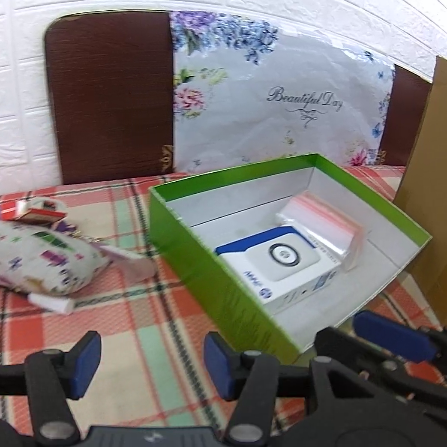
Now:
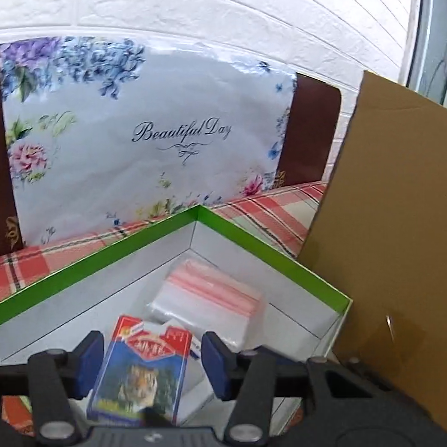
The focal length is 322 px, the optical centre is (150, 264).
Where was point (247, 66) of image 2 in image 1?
[355, 53]
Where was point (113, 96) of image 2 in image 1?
[255, 62]
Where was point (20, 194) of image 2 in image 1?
[179, 126]
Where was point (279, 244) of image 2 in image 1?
hidden
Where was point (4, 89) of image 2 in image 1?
[175, 44]
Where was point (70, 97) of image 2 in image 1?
[223, 58]
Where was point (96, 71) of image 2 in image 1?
[243, 42]
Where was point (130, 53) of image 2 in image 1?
[267, 31]
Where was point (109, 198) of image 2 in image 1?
[245, 143]
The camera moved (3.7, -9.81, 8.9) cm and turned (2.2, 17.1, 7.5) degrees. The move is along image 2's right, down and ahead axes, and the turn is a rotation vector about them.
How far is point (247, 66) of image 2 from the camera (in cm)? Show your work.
Match in image 1: (355, 53)
Lens distortion: too large to triangulate
Depth ≈ 39.7 cm
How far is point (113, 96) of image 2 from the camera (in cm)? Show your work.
Match in image 1: (255, 62)
Lens distortion: too large to triangulate
Depth ≈ 33.4 cm
